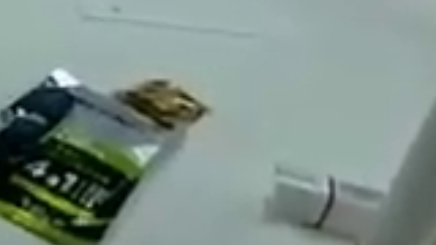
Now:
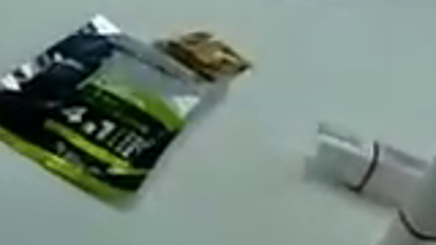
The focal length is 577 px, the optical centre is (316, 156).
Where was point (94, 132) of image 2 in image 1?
[57, 184]
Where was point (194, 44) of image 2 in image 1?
[153, 93]
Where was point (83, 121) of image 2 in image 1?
[46, 174]
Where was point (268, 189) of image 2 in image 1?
[228, 231]
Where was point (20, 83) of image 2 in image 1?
out of view
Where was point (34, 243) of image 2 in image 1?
out of view
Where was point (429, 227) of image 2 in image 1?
out of view
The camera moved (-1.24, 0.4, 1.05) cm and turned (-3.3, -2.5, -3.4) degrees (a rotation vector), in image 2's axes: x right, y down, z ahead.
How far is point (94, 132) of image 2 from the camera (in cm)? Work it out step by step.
Same point in image 1: (57, 184)
Lens distortion: too large to triangulate
Depth: about 31.9 cm
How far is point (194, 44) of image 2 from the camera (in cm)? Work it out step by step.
Same point in image 1: (153, 93)
Lens distortion: too large to triangulate
Depth: about 45.1 cm
